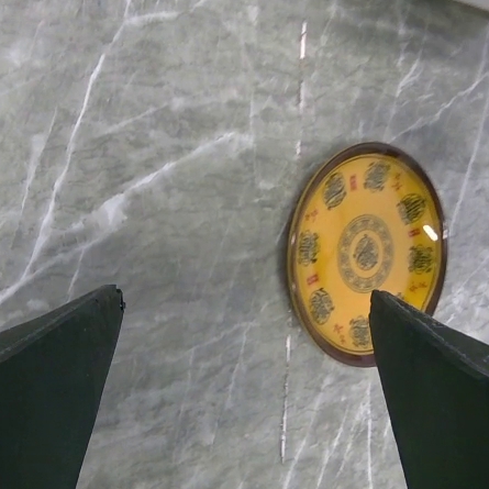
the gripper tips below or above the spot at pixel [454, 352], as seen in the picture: Above.
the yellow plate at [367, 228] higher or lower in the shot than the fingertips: Higher.
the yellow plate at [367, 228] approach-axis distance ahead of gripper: 12 cm.
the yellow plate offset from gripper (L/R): Right by 8 cm.
